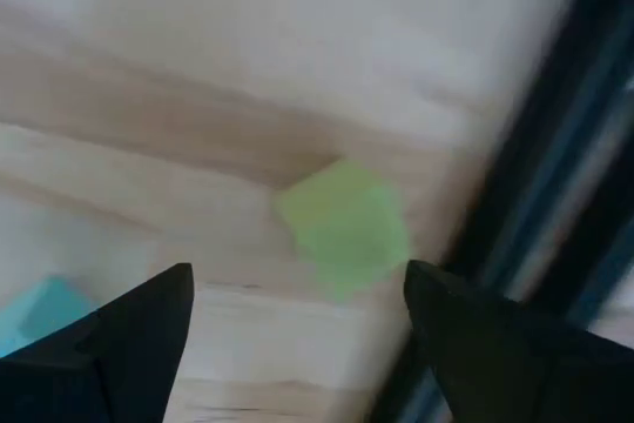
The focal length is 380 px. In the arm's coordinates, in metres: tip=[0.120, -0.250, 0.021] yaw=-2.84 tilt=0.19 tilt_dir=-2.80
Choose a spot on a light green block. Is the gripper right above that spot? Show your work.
Light green block: pixel (342, 200)
Going straight down, the gripper lands at: (275, 231)
Gap right in the picture ≈ 0.019 m
Gap up in the picture ≈ 0.015 m
Picture right, in the arm's axes = (cos(yaw), sin(yaw)) = (cos(-2.84), sin(-2.84)) = (-0.955, -0.297)
Picture up, in the arm's axes = (-sin(yaw), cos(yaw)) = (0.297, -0.955)
Move = gap right * picture right + gap up * picture up = 0.019 * (-0.955, -0.297) + 0.015 * (0.297, -0.955) = (-0.014, -0.020) m
New position = tip + move = (0.120, -0.250) + (-0.014, -0.020) = (0.106, -0.270) m
Length of the move = sqrt((-0.014)^2 + (-0.020)^2) = 0.024 m
Lined up (within 0.02 m)? 0.024 >= 0.02, so no
